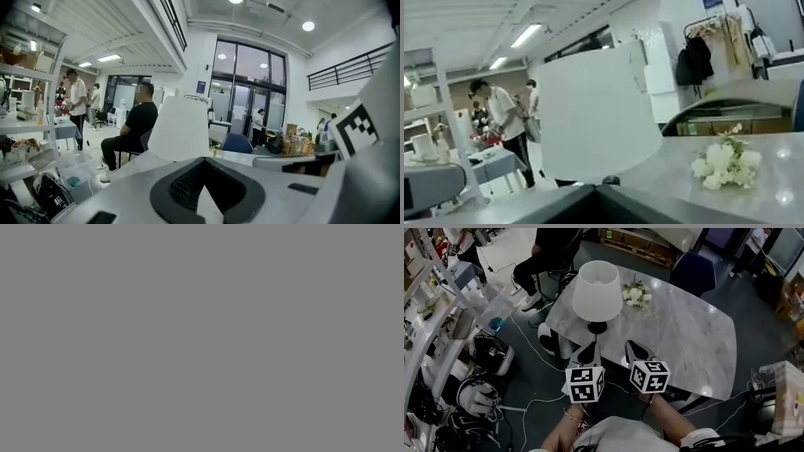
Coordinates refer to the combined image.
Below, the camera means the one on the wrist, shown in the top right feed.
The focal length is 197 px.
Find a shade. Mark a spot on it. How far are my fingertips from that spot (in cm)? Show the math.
Where the fingertips would meet: pixel (583, 180), depth: about 10.7 cm
Shade: pixel (597, 112), depth: about 26.8 cm
Forward = object depth - fingertip depth = 26.8 - 10.7 = 16.1 cm
Right of the fingertips: about 0.9 cm
Down from the fingertips: about -2.0 cm
Distance = sqrt(forward^2 + right^2 + down^2) = sqrt(16.1^2 + 0.9^2 + (-2.0)^2) = 16.2 cm
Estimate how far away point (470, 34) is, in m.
3.38
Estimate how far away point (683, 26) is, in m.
3.00
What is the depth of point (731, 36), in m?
2.33
